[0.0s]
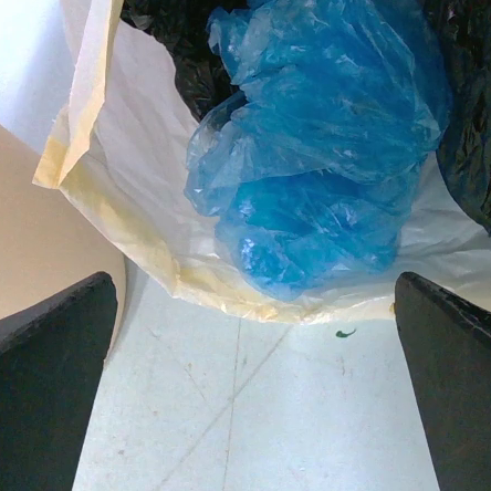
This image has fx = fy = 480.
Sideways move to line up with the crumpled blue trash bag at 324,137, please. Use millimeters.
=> 28 millimeters to the right
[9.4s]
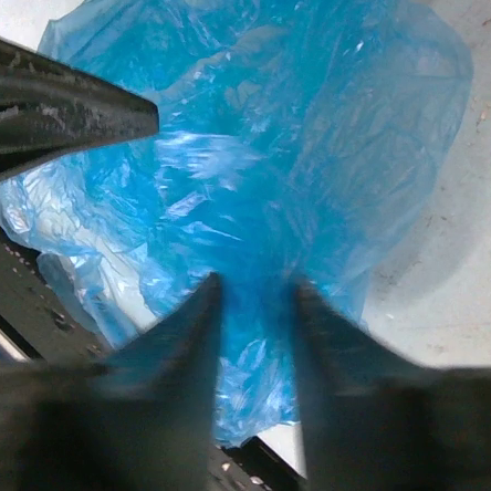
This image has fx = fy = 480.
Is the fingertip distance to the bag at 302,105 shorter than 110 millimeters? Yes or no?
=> yes
